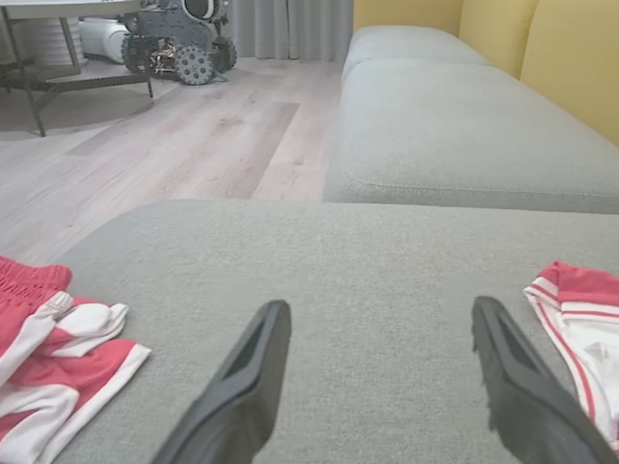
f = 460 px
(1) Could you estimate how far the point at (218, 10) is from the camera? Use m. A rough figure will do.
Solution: 2.90 metres.
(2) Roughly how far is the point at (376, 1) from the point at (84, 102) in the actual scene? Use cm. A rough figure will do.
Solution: 162 centimetres.
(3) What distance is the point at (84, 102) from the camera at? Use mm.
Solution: 2389 millimetres.
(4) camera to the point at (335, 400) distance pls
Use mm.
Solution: 275 millimetres.
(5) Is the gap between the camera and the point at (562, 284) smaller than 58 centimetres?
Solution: Yes.
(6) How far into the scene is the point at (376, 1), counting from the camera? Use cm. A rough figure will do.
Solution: 269 centimetres.
